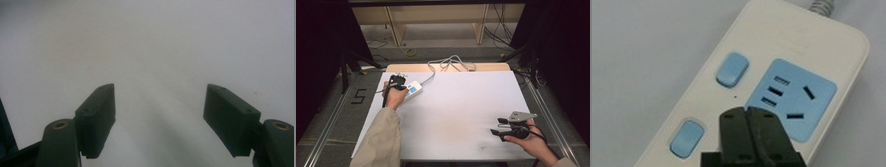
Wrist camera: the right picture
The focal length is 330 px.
Q1. In this picture, how far from the camera is the blue switch at <688, 139>?
A1. approx. 6 in

Q2. When you look at this photo, can you tell me which of the two, the spot at pixel <624, 20> or the spot at pixel <780, 166>, is positioned farther away from the camera that took it?
A2. the spot at pixel <624, 20>

Q3. Camera-to-spot at pixel <615, 122> range?
A3. approx. 8 in

